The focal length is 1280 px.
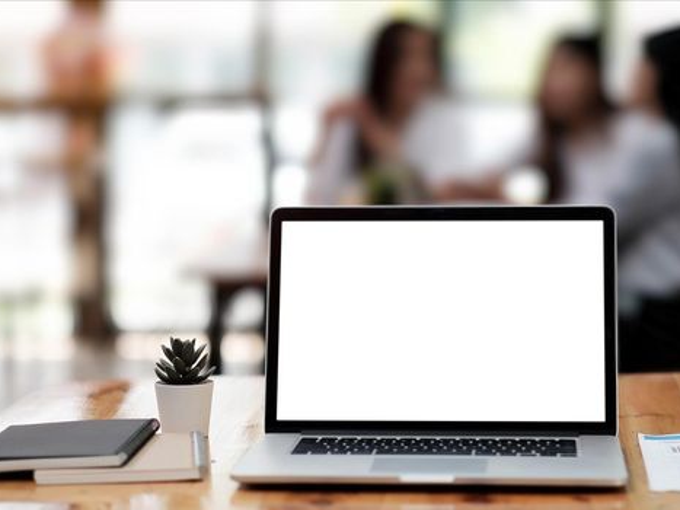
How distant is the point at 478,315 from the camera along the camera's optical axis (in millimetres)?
1399

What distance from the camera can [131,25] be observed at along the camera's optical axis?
17.1ft

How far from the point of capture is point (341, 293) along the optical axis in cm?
142

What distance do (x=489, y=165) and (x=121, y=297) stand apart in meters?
1.62

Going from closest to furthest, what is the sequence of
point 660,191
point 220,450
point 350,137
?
point 220,450 → point 660,191 → point 350,137

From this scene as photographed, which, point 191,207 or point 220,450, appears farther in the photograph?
point 191,207

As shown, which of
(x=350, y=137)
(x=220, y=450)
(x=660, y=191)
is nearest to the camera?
(x=220, y=450)

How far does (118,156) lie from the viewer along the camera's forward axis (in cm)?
526

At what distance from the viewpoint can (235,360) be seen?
17.2 ft

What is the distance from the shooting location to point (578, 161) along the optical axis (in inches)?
183

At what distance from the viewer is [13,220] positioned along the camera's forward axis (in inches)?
210

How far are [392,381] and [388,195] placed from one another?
3.15 meters

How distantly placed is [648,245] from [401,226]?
2885mm

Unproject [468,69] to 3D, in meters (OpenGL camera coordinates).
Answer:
(0.50, 0.73, -5.01)

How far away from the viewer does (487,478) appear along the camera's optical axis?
1.20m

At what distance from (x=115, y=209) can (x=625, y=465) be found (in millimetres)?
4209

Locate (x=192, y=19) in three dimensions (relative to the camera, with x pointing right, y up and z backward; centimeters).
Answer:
(-59, 95, -516)

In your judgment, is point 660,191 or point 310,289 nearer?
point 310,289

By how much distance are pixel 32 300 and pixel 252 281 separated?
1313 mm

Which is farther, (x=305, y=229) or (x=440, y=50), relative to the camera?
(x=440, y=50)

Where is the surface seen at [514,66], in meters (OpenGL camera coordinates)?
(0.69, 0.74, -5.02)

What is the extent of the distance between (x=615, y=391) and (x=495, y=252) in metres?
0.20

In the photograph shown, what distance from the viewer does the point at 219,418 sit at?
1.55m
